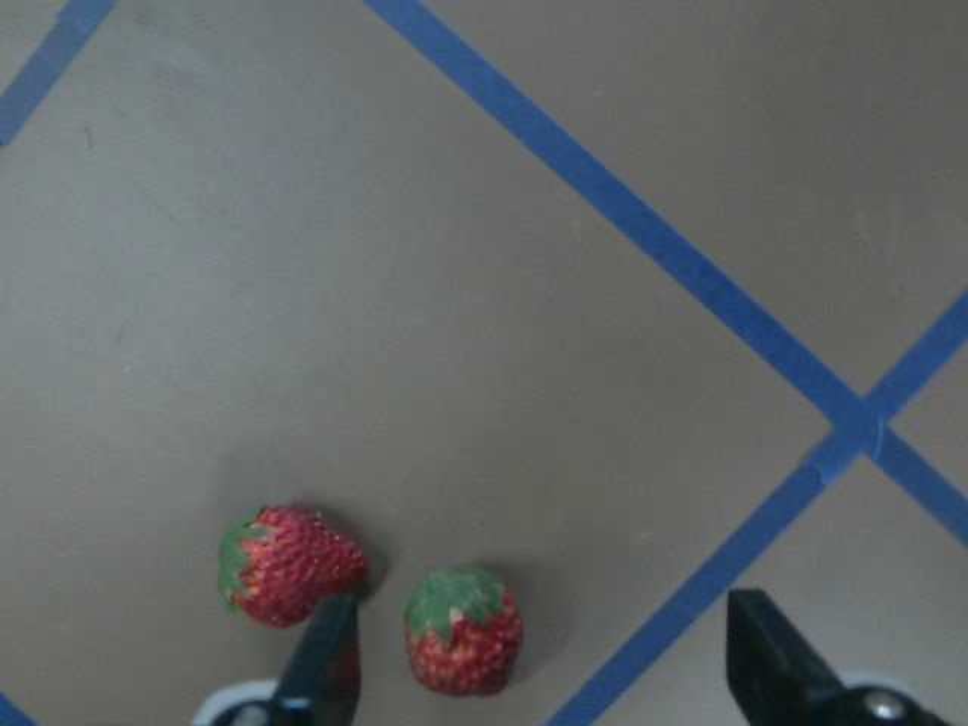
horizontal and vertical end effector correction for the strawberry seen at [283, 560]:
left: 2.5 inches; up: 0.2 inches
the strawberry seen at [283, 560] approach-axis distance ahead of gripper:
0.8 inches
